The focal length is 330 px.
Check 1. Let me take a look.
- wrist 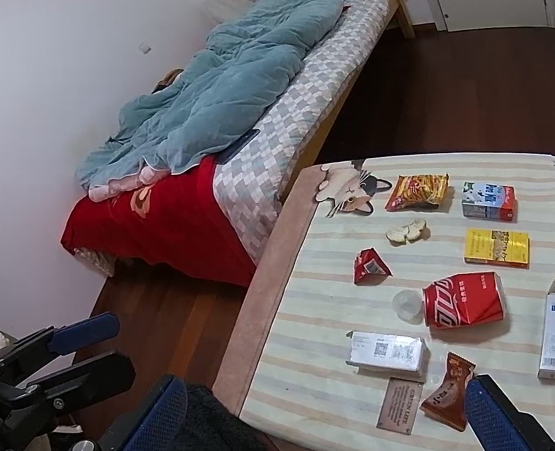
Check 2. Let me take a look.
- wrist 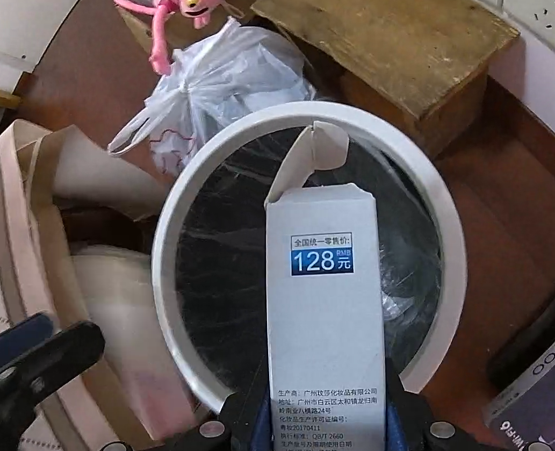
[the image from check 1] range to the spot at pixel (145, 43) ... 2.048 m.
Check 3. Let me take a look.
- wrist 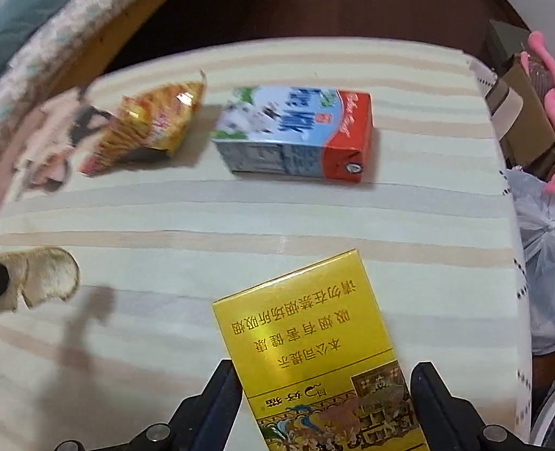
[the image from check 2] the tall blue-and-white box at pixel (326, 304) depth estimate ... 0.094 m.
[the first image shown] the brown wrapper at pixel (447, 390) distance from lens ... 0.321 m.
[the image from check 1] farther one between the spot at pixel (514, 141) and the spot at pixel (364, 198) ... The spot at pixel (514, 141).
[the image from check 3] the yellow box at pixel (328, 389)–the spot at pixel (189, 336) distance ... 0.098 m.
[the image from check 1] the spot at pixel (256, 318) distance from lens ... 0.577 m.
